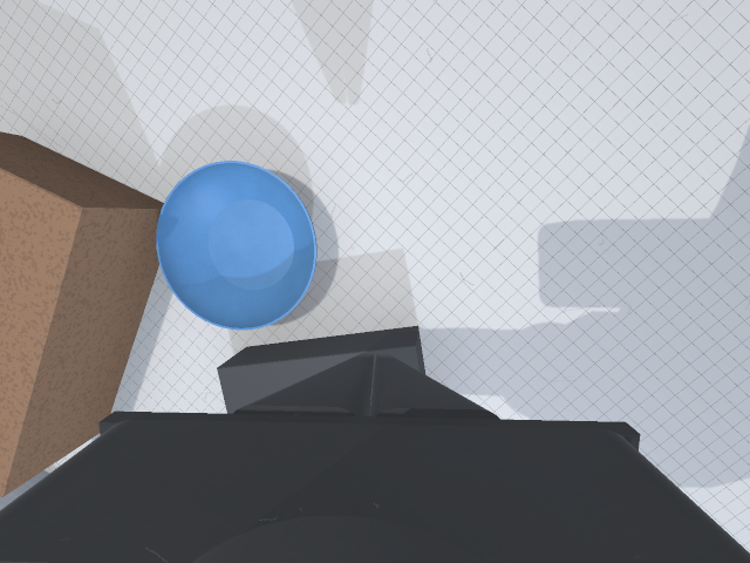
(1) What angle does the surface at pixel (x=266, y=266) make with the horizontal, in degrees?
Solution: 0 deg.
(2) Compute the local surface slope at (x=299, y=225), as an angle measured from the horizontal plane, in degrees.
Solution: 39 deg.
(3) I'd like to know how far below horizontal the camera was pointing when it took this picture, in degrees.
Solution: 78 deg.
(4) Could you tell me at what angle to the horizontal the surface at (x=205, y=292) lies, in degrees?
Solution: 44 deg.
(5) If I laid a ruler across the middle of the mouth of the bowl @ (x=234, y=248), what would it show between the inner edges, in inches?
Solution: 3.7 inches.
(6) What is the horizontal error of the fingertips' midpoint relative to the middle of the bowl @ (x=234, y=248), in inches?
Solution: 3.8 inches.
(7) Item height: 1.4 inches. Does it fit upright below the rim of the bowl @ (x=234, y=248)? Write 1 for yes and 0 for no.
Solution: 0
